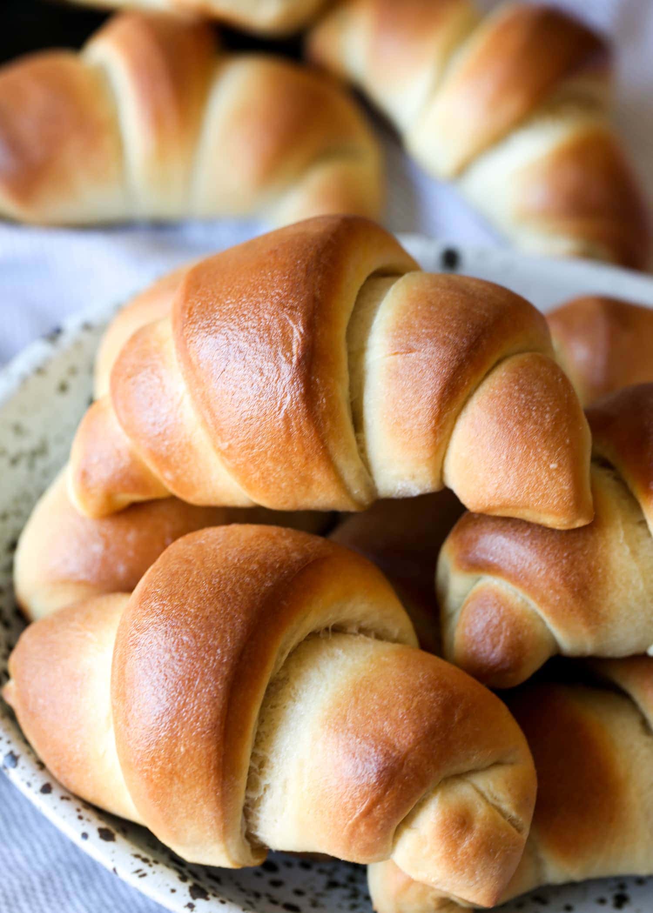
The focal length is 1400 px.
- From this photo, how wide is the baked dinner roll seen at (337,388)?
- I'd estimate 58 mm.
